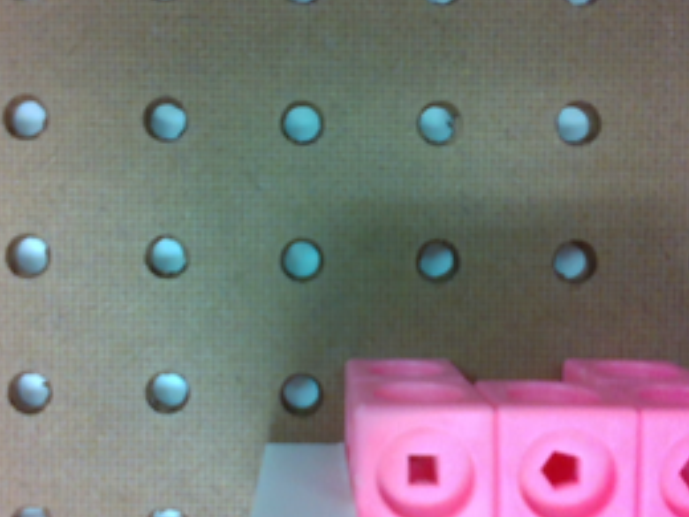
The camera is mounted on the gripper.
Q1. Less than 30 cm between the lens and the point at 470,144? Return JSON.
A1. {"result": true}

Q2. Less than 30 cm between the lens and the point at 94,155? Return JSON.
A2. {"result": true}

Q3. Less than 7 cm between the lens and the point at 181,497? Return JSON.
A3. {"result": false}

